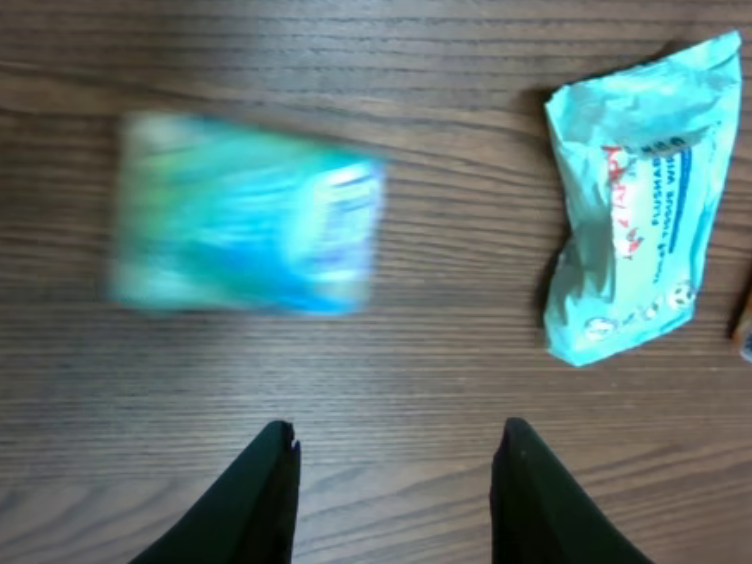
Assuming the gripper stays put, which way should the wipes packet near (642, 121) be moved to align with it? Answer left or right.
left
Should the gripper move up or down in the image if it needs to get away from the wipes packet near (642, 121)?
down
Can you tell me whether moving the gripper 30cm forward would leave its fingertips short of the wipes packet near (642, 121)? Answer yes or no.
no
